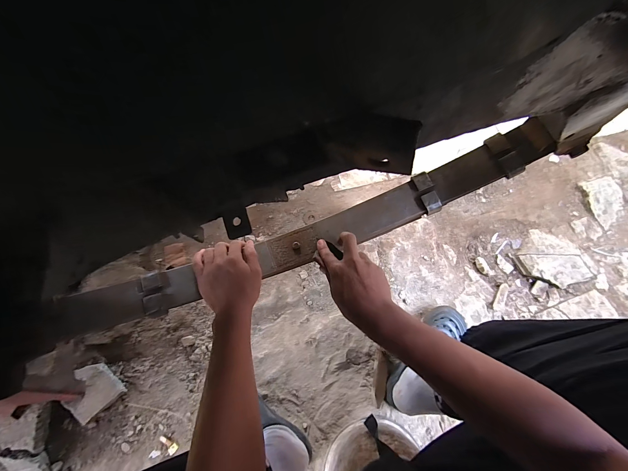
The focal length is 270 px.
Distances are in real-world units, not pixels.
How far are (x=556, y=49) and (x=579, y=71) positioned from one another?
0.066 m

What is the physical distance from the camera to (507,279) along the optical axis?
77.6cm

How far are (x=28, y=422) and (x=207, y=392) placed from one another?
0.585 m

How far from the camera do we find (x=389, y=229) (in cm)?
50.6

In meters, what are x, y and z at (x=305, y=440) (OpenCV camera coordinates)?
(-0.018, 0.459, 0.614)

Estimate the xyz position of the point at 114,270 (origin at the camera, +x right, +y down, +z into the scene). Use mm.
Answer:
(-529, 93, 727)

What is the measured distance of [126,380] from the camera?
2.164 ft

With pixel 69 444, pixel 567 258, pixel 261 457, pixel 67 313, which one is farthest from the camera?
pixel 567 258

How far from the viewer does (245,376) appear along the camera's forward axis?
37.2 centimetres

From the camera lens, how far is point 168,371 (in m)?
0.665

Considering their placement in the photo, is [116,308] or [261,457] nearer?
[261,457]

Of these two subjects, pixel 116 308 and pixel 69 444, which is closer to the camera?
pixel 116 308

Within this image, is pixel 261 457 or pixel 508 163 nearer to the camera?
pixel 261 457

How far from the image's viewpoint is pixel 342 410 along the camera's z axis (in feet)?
2.139

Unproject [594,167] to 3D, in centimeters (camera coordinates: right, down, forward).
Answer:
(86.9, -21.1, 85.2)

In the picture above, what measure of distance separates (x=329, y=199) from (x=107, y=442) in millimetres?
800

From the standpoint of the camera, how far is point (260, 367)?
0.669 metres

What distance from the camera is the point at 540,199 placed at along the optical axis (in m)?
0.841

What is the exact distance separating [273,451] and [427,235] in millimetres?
624

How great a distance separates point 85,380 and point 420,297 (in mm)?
838

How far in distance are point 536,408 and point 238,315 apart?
0.373 meters

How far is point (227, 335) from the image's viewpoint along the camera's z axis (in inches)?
15.66

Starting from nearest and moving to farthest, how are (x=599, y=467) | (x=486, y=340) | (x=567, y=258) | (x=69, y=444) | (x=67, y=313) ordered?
1. (x=599, y=467)
2. (x=67, y=313)
3. (x=486, y=340)
4. (x=69, y=444)
5. (x=567, y=258)
